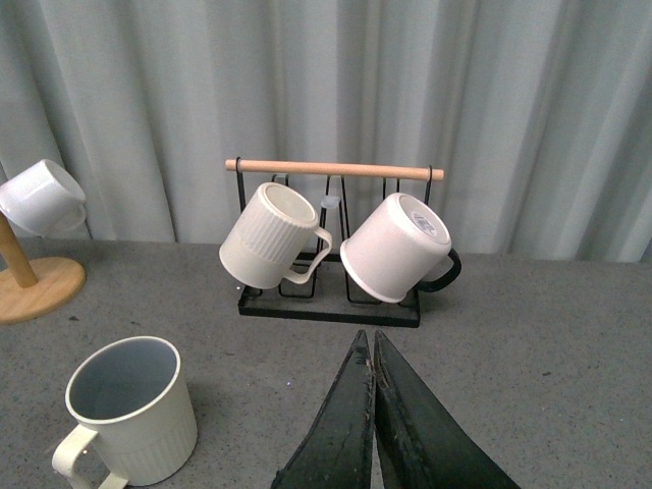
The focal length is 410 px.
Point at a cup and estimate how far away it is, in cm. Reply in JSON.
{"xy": [277, 223], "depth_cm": 41.5}
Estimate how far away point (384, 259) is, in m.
0.413
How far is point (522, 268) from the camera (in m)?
0.607
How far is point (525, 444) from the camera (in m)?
0.365
